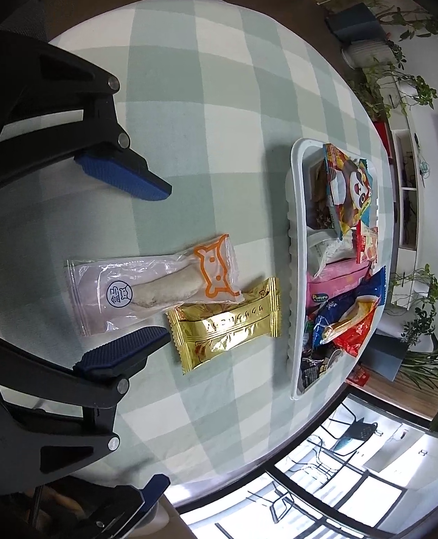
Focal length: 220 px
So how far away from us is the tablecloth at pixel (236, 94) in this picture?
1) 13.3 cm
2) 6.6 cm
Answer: 1
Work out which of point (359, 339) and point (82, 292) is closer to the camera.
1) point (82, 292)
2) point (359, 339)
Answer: 1
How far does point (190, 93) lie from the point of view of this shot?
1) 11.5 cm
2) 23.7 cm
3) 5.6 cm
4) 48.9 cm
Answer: 1
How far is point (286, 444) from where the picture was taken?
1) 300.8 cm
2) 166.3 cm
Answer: 2
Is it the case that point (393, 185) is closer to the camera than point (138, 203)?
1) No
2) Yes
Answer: 1
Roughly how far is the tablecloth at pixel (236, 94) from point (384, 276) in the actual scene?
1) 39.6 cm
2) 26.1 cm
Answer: 2
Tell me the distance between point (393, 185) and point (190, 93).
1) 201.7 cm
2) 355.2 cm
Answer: 1
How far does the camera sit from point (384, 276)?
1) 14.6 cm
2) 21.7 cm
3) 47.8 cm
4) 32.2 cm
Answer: 2
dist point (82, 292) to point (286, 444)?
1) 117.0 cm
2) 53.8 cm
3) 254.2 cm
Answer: 3
